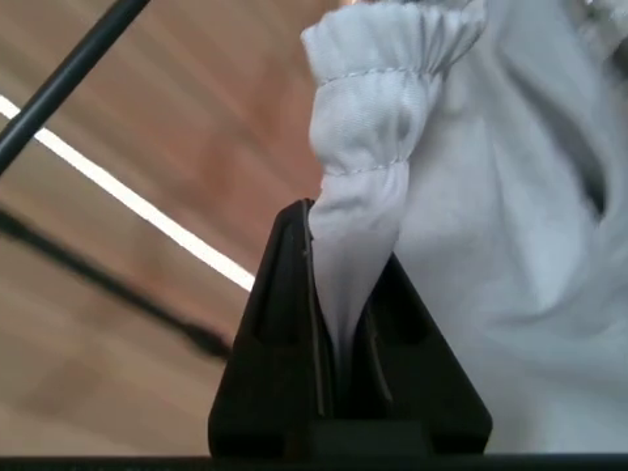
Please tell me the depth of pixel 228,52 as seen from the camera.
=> Close to 29.3in.
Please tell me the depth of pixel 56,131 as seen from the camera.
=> Close to 24.5in.
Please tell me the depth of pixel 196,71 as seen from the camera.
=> Close to 28.3in.
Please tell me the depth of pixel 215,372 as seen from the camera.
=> Close to 34.3in.
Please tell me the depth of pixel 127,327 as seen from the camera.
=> Close to 29.4in.
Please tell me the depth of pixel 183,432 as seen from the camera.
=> Close to 33.6in.
